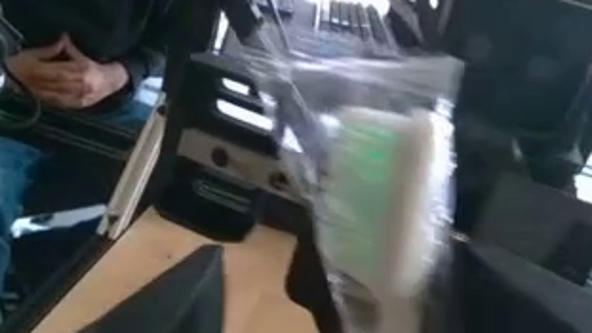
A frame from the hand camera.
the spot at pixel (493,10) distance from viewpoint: 17 cm
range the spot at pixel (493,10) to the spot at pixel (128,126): 57 cm
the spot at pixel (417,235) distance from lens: 9 cm
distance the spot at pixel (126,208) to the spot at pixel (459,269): 50 cm
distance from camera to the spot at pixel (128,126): 68 cm
